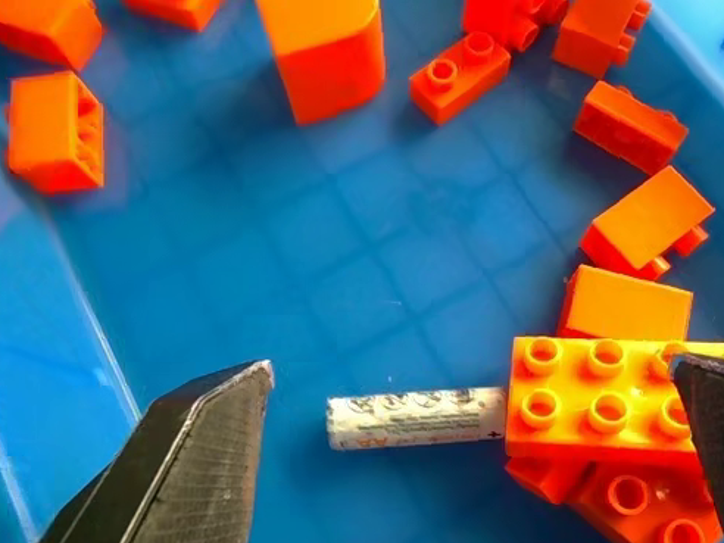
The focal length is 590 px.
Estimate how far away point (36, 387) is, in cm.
12.3
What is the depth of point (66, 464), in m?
0.118
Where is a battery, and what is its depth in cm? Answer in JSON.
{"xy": [471, 412], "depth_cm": 14.6}
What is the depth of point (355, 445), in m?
0.148
